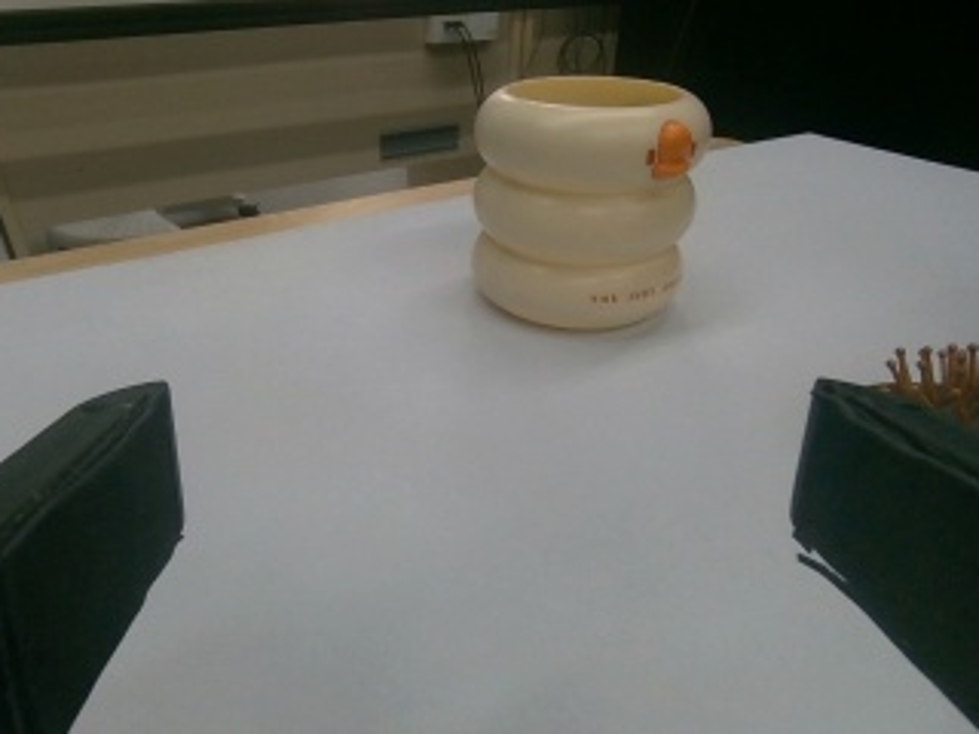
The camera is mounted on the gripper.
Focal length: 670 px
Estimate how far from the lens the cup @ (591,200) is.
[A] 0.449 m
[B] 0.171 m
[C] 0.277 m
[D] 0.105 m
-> C
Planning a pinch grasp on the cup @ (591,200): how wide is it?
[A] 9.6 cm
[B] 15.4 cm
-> A
